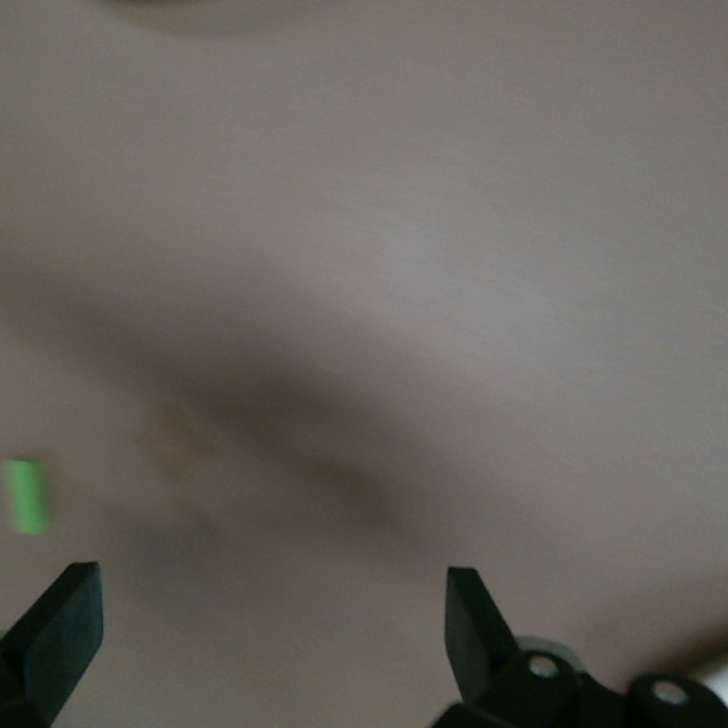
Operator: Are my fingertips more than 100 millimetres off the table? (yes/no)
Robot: No.
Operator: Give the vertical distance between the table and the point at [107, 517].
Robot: 0 millimetres.
